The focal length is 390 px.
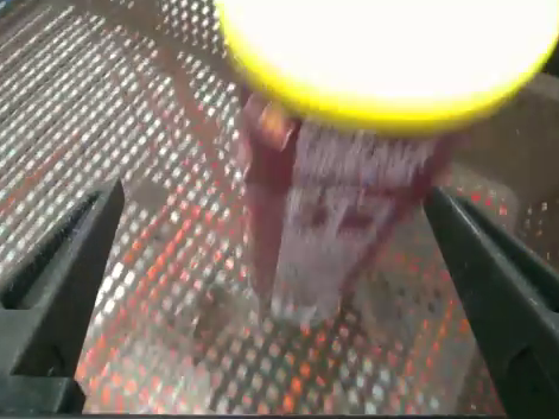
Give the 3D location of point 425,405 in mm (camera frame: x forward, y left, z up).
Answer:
(229, -82, -110)

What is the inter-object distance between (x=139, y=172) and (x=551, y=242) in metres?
0.269

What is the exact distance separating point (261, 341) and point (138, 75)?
0.228 m

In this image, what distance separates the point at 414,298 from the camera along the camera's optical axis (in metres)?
0.250

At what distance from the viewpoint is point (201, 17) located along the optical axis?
0.328m

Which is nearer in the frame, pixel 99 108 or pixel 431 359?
pixel 431 359

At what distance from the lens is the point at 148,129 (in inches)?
11.66

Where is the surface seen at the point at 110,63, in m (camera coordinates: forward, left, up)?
(0.315, 0.139, 0.121)

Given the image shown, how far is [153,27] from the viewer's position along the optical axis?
0.328m

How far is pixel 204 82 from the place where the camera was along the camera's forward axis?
31.3cm

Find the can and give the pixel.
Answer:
[340,234]

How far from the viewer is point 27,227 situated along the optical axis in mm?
261

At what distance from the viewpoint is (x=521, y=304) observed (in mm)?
87

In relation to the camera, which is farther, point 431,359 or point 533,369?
point 431,359

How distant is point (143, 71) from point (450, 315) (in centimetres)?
28.5

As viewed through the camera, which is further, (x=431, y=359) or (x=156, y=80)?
(x=156, y=80)

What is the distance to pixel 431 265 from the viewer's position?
25.9cm

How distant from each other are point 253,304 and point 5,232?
0.180 meters
